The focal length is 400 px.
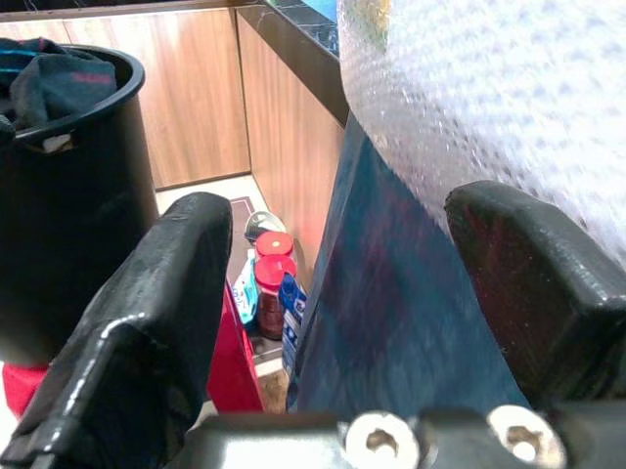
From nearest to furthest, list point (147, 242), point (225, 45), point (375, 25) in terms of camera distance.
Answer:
point (147, 242) < point (375, 25) < point (225, 45)

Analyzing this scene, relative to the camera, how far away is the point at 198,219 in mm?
75

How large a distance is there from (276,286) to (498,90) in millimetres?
770

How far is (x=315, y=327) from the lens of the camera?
0.492 meters

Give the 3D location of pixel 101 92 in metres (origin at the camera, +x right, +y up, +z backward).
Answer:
(-0.190, 0.119, -0.353)

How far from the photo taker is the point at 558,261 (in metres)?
0.062

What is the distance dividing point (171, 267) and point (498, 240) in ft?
0.200

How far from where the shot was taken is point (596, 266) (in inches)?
2.37

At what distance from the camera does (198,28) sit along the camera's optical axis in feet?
3.715

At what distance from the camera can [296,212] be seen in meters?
0.963

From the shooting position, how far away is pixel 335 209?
448mm

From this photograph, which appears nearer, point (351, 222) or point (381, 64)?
point (381, 64)

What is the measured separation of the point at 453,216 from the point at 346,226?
0.294 meters

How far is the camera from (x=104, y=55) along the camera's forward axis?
0.423m

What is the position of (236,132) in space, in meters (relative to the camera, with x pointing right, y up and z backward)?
(-0.256, 0.308, -1.314)

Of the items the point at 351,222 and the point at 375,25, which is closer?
the point at 375,25

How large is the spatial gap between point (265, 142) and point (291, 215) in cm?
24.4

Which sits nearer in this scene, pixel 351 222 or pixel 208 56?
pixel 351 222

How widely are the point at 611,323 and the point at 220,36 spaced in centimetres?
127.7

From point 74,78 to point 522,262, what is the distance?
0.378 meters

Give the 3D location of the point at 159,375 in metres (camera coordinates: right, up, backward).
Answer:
(-0.024, -0.023, -0.060)

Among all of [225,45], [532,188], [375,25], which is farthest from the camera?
[225,45]

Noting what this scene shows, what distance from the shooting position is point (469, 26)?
140mm
